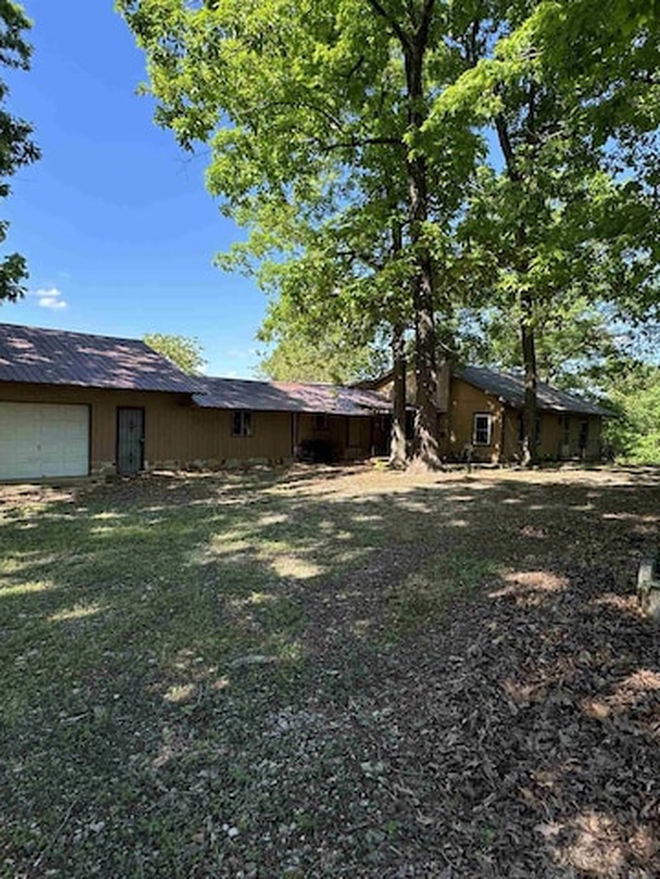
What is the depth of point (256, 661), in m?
3.695
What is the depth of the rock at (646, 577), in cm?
409.0
